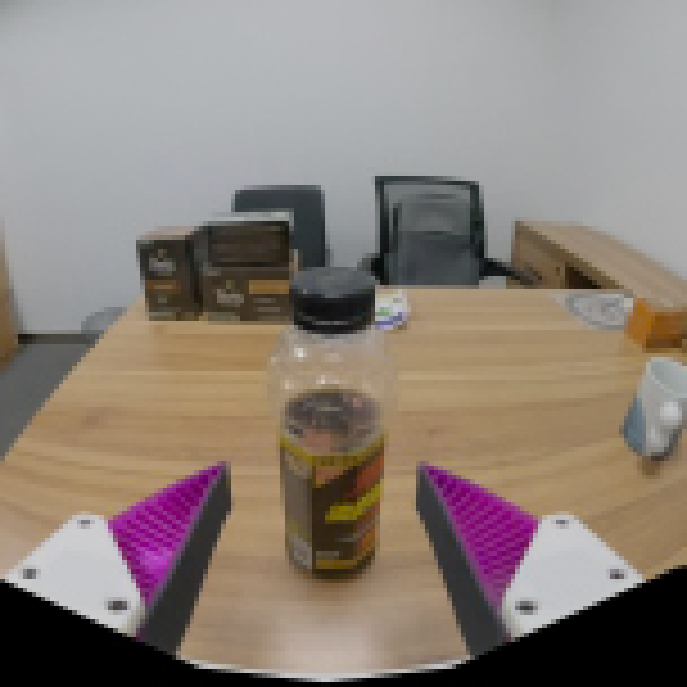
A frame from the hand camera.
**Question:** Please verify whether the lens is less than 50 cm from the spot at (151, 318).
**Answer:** no

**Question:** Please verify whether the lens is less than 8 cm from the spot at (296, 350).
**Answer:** no

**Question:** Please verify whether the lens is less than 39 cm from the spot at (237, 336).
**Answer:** no

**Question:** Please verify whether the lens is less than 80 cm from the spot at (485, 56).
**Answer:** no

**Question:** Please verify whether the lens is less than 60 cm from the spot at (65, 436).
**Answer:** yes

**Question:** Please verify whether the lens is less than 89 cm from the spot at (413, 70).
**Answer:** no

